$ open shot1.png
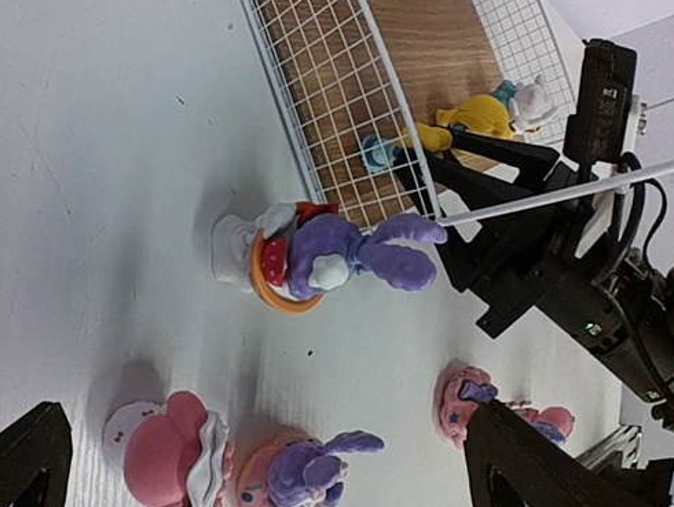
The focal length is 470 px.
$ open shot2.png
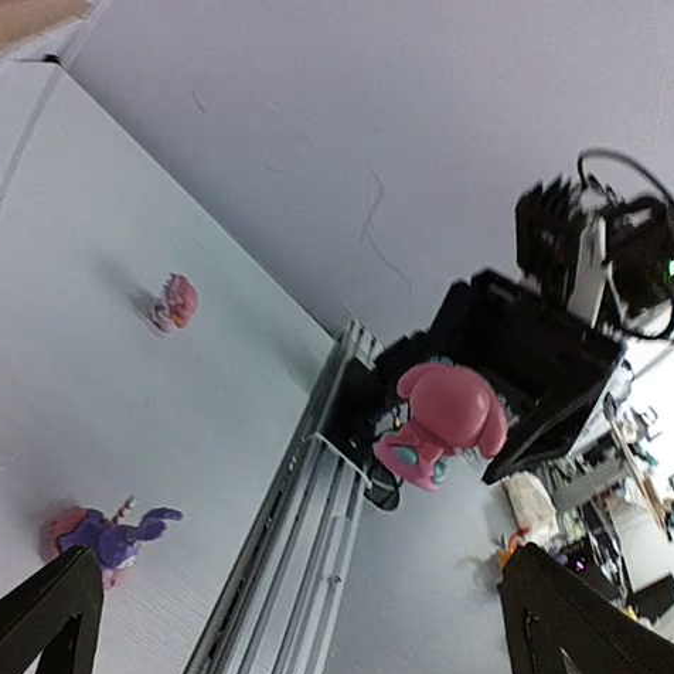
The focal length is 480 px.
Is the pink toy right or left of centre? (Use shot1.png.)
left

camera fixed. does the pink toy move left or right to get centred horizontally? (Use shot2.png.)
left

